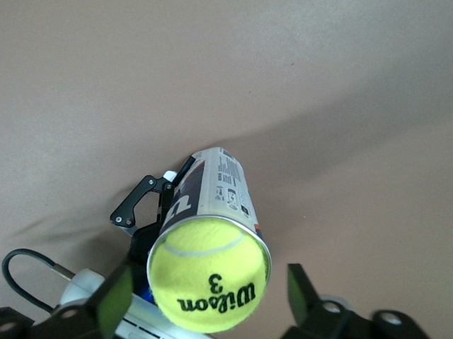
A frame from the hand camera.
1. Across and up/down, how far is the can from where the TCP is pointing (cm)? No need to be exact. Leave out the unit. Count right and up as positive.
[0, 4]
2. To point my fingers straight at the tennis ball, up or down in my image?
up
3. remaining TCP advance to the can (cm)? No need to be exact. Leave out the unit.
4
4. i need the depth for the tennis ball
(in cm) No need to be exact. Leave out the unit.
14
